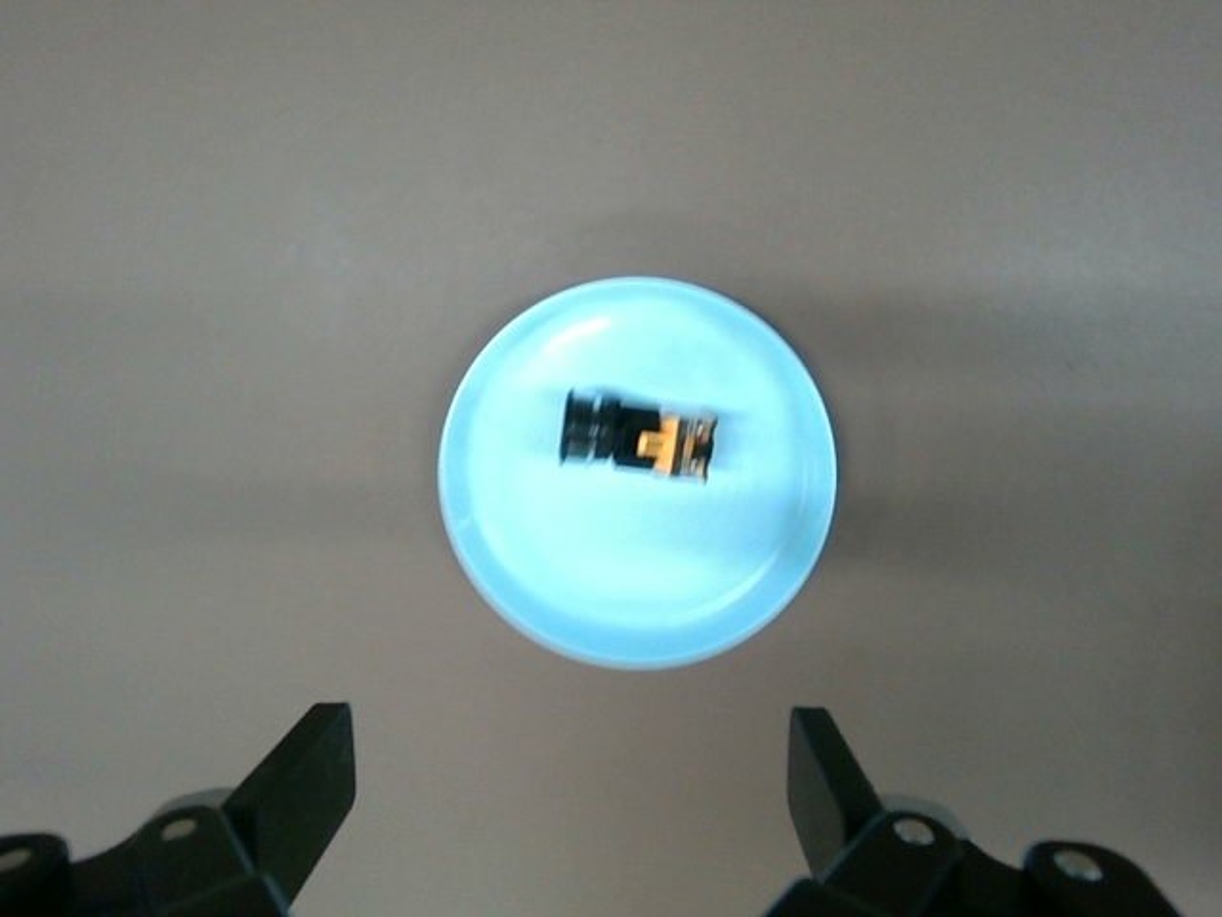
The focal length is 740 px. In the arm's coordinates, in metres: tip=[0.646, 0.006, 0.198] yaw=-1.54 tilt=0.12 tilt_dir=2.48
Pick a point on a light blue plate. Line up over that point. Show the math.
Light blue plate: pixel (621, 568)
Going straight down, the gripper lands at: (627, 521)
Offset right in the image: about -0.003 m
Offset up in the image: about -0.024 m
Image right, in the arm's axes = (cos(yaw), sin(yaw)) = (cos(-1.54), sin(-1.54)) = (0.031, -1.000)
Image up, in the arm's axes = (-sin(yaw), cos(yaw)) = (1.000, 0.031)
Move = offset right * image right + offset up * image up = -0.003 * (0.031, -1.000) + (-0.024) * (1.000, 0.031) = (-0.024, 0.002) m
Goal = tip + move = (0.646, 0.006) + (-0.024, 0.002) = (0.622, 0.008) m
Distance to move = sqrt((-0.024)^2 + 0.002^2) = 0.024 m
Already lined up (within 0.02 m)? 0.024 >= 0.02, so no
